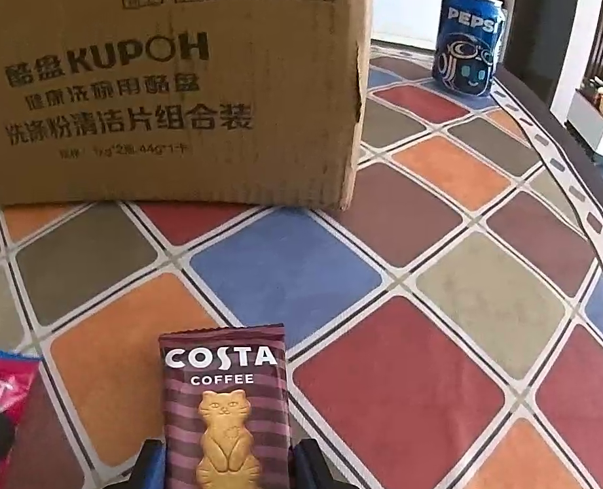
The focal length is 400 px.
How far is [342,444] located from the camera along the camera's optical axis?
12.4cm

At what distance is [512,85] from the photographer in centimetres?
42.3

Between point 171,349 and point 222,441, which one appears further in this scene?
point 171,349

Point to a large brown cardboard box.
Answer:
(159, 82)

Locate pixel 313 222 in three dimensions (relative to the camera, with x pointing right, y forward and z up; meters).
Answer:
(0.006, 0.203, 0.011)

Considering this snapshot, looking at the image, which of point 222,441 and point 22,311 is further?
point 22,311

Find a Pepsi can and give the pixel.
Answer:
(470, 49)

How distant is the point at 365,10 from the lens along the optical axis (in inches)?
5.21

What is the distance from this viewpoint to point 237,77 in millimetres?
154

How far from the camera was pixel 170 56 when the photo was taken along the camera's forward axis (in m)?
0.15

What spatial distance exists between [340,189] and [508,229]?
10.6 centimetres

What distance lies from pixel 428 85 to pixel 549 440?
13.24 inches

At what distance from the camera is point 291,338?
0.15 meters

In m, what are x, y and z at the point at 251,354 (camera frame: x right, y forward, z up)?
(-0.015, 0.123, -0.035)

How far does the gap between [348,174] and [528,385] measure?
0.12m

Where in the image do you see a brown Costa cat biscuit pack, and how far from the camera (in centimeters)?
(228, 461), 9.7 centimeters

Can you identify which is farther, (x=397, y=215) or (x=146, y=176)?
(x=397, y=215)

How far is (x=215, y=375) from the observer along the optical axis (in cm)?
11.5

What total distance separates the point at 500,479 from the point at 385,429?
5.0 centimetres

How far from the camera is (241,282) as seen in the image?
17.3cm
